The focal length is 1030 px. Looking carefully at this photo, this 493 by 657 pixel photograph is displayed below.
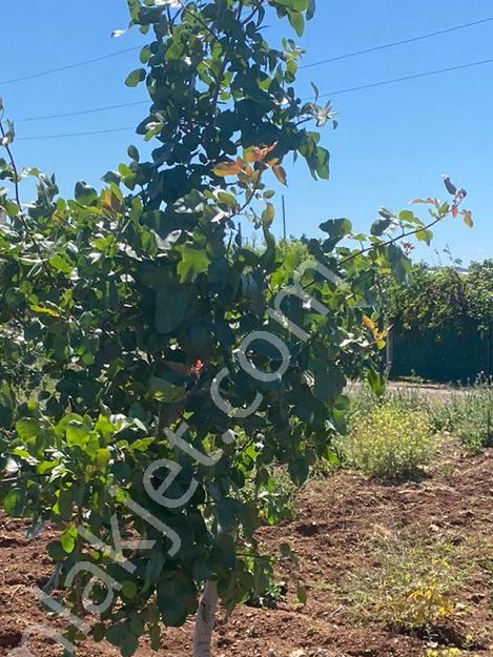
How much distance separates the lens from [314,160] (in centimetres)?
320

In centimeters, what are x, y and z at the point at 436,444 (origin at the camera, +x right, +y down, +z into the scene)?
(172, 106, 944)

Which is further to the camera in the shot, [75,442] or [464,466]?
[464,466]

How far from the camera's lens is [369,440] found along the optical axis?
29.0 ft

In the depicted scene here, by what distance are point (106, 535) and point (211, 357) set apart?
54 cm

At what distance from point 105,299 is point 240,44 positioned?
91 centimetres

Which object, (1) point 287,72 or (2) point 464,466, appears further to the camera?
(2) point 464,466

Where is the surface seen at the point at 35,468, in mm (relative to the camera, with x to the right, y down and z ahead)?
(-544, 357, 2608)

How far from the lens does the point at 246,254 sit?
2.67 metres

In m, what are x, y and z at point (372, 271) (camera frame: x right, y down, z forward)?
(0.35, -0.15, 2.96)

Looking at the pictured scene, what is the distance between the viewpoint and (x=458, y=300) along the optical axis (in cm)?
2228

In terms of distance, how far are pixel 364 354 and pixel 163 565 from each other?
942 mm

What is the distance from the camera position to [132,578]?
101 inches

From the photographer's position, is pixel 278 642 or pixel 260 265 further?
pixel 278 642

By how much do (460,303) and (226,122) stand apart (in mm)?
19660

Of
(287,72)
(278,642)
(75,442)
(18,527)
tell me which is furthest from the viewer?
(18,527)

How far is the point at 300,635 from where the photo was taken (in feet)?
16.2

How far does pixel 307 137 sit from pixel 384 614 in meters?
2.85

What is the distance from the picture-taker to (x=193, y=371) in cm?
268

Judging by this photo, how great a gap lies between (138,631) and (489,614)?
332 centimetres

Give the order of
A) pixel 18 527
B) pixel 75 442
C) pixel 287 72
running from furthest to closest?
pixel 18 527 → pixel 287 72 → pixel 75 442

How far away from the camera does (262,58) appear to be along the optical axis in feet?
10.5

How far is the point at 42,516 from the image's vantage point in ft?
8.82
